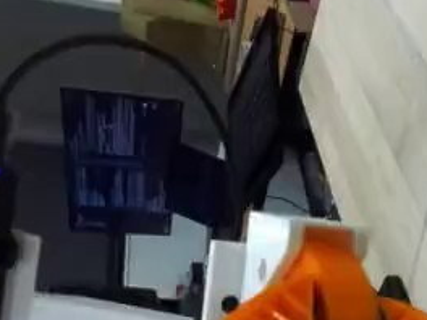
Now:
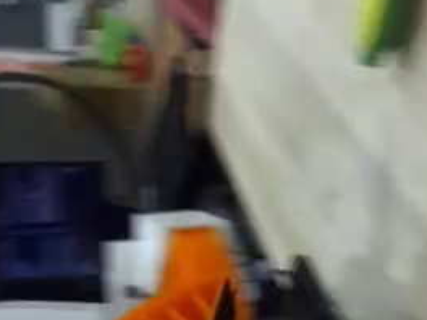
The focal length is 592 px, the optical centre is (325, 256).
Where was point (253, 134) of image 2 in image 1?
[350, 117]
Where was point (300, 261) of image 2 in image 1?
[391, 281]
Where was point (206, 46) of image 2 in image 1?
out of view
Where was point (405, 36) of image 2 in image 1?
out of view
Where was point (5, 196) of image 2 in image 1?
[83, 124]
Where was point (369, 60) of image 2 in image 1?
out of view
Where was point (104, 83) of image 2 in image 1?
[191, 16]
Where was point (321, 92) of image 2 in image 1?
out of view
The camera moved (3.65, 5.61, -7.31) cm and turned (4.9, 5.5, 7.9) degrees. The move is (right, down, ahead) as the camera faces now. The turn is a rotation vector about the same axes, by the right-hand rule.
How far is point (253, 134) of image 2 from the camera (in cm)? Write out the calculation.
Match in image 1: (350, 117)
Lens distortion: small
With the camera's turn undone = (350, 117) rotated by (-4.9, -5.5, -7.9) degrees = (278, 171)
Disparity in y = 171 - 134 = 37 px
Pixels from centre = 171 - 256 = -85 px
Depth = (focal length · move down - pixels from centre · move ahead) / disparity = (592 · 5.61 - (-85) · (-7.31)) / 37 = (3321.12 - 621.35) / 37 = 2699.77 / 37 = 73.0 cm
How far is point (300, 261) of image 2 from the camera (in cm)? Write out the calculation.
Match in image 1: (391, 281)
Lens distortion: small
With the camera's turn undone = (391, 281) rotated by (-4.9, -5.5, -7.9) degrees = (341, 326)
Disparity in y = 326 - 261 = 65 px
Pixels from centre = 326 - 256 = 70 px
Depth = (focal length · move down - pixels from centre · move ahead) / disparity = (592 · 5.61 - 70 · (-7.31)) / 65 = (3321.12 - (-511.7)) / 65 = 3832.82 / 65 = 59.0 cm
